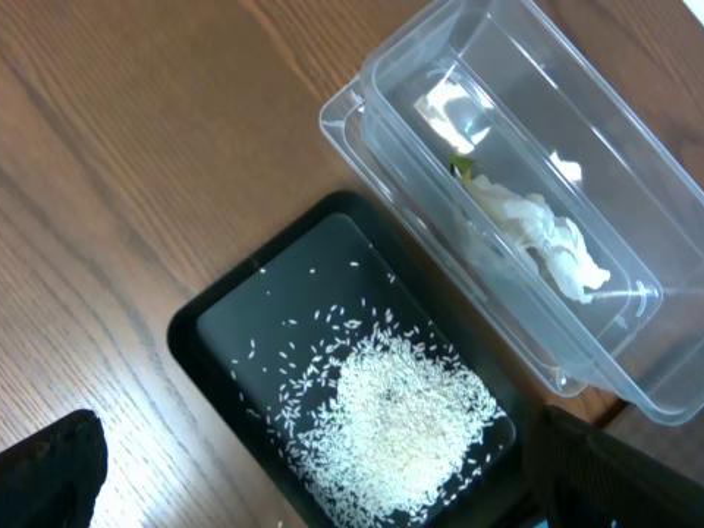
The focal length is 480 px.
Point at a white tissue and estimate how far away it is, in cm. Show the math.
Pixel: (540, 232)
Opposite edges: (470, 179), (601, 285)
Size in the image = √((601 - 470)² + (285 - 179)²) = 169 px
True size ≈ 13.6 cm
Distance from the camera = focal length × true size / size in the image = 480 × 13.6 / 169 = 38.6 cm
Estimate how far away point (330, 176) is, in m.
0.41
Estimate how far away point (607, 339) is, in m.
0.42
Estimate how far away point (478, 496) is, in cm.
39.1
